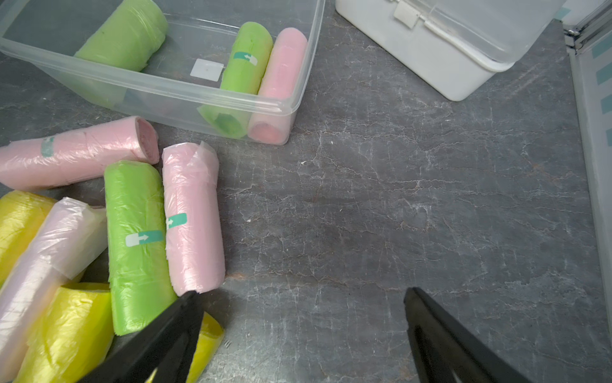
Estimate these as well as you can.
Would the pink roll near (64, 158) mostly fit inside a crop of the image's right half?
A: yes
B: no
B
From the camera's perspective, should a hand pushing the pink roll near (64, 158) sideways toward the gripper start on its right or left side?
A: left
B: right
A
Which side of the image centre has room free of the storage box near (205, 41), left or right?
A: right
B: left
A
